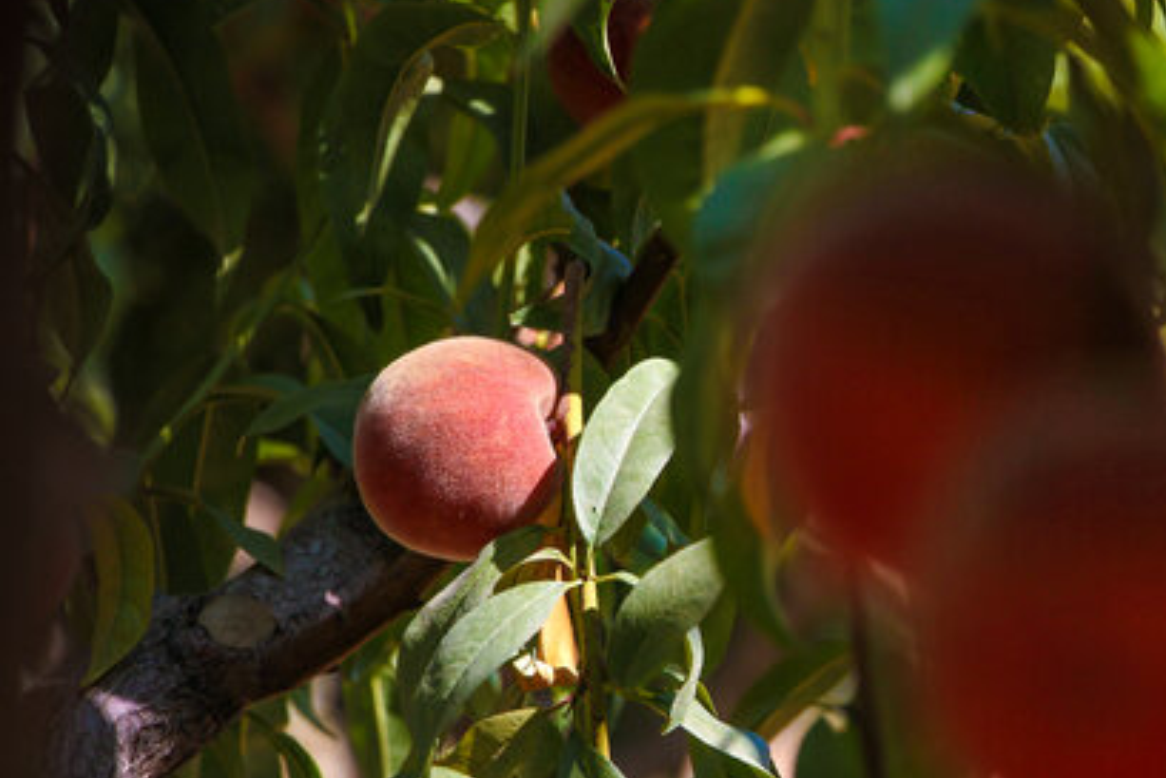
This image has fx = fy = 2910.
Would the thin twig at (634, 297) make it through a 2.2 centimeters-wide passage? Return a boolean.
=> true
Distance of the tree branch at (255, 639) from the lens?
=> 97.0 centimeters
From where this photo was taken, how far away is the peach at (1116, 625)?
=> 56.6 centimeters
